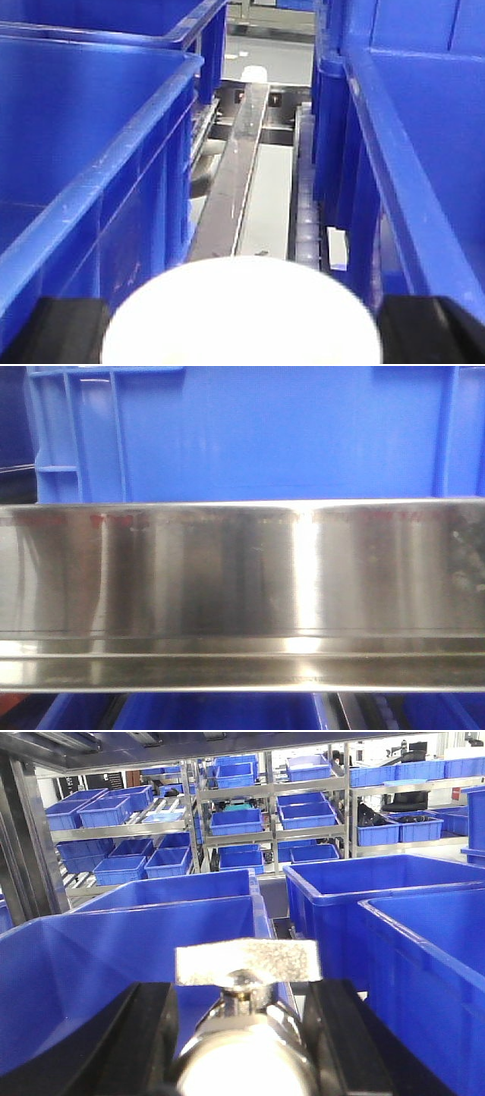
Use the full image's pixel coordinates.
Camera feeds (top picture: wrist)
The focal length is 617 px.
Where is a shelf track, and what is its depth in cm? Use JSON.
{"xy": [236, 195], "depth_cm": 60.8}
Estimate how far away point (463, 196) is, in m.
0.539
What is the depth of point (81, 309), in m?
0.103
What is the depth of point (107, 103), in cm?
54.1
